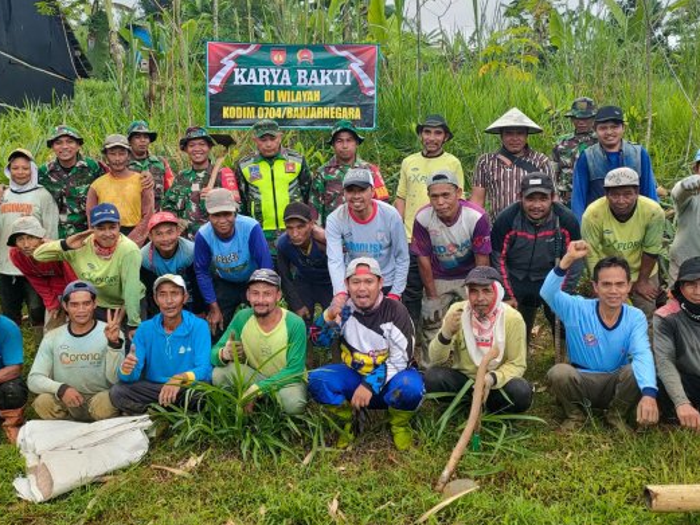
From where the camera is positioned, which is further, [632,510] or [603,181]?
[603,181]

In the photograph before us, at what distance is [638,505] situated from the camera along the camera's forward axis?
12.5 ft

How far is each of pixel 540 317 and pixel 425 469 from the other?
302cm

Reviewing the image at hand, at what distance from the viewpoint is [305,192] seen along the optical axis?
5.94 metres

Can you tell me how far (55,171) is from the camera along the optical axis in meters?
5.78

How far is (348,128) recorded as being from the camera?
5850 mm

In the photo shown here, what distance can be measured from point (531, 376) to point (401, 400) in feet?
5.11

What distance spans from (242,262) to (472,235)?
5.41ft

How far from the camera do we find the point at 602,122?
5.54 m

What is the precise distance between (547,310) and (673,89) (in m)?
5.16

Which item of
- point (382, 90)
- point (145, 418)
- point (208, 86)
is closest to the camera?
point (145, 418)

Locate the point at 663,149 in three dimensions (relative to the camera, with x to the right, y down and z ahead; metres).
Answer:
(3.47, -1.26, 8.17)

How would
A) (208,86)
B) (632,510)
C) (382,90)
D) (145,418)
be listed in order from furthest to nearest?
1. (382,90)
2. (208,86)
3. (145,418)
4. (632,510)

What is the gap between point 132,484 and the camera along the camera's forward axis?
411 centimetres

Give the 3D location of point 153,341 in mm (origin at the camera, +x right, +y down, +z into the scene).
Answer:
(-1282, 516, 4685)

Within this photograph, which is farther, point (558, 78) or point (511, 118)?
point (558, 78)

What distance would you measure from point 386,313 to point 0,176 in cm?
617

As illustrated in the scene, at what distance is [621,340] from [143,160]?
401cm

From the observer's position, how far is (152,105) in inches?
360

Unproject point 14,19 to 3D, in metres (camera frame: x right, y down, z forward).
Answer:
(-7.83, -5.67, 16.20)

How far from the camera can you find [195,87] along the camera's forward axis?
9.40 meters

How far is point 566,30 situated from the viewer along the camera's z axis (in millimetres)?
9194

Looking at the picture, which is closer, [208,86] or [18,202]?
[18,202]
